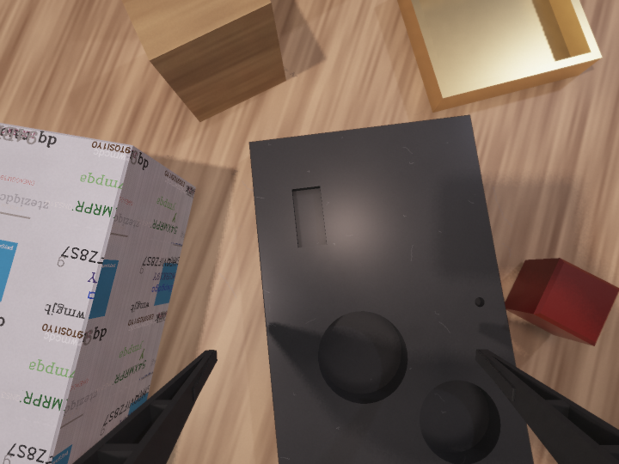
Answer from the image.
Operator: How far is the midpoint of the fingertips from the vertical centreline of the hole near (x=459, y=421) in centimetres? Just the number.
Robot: 6.3
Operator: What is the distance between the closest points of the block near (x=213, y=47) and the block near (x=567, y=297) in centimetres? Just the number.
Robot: 15.6
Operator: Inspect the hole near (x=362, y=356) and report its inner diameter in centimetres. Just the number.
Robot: 4.0
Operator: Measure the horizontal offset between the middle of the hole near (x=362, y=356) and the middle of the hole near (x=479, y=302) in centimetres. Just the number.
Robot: 5.9
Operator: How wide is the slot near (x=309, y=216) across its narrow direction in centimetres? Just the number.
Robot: 1.4
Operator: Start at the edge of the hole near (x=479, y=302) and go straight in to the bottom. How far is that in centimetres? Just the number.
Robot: 0.4
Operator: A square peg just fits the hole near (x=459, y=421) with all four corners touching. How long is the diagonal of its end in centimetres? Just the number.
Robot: 3.5
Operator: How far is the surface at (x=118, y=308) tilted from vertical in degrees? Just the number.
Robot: 0
